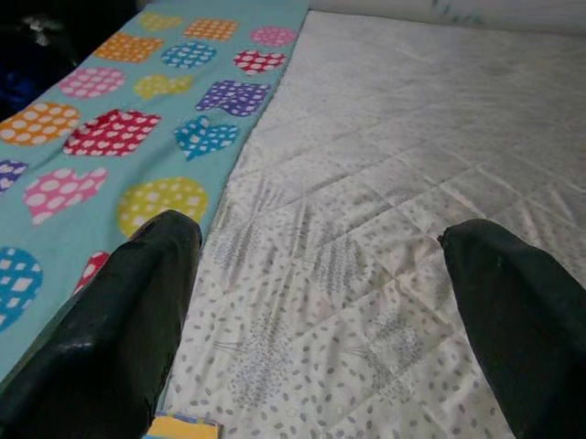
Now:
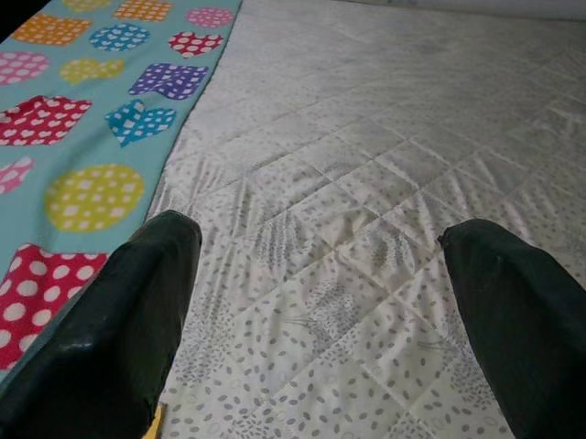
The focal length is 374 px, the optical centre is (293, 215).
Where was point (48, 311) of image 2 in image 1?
hidden
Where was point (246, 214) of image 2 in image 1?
[306, 235]
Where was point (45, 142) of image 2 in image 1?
[118, 153]
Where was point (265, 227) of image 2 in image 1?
[325, 250]
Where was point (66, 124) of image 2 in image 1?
[137, 137]
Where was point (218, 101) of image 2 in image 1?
[279, 119]
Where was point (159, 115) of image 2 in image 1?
[223, 131]
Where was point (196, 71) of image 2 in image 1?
[259, 89]
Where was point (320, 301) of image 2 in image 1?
[381, 333]
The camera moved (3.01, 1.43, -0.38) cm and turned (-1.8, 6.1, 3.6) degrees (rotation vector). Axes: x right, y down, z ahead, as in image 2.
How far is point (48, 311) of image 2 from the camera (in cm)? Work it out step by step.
Match in image 1: hidden, so can't triangulate
Estimated depth ~ 42.4 cm
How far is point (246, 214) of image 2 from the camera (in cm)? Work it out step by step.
Match in image 1: (306, 235)
Lens distortion: small
Without the rotation = (306, 235) rotated by (1.8, -6.1, -3.6) degrees = (267, 224)
Shift in x = 267 - 246 = 21 px
Pixels from centre = 267 - 293 = -26 px
Depth = (focal length * move right - pixels from centre * move ahead) / shift = (374 * 3.01 - (-26) * (-0.38)) / 21 = (1125.74 - 9.88) / 21 = 1115.86 / 21 = 53.1 cm
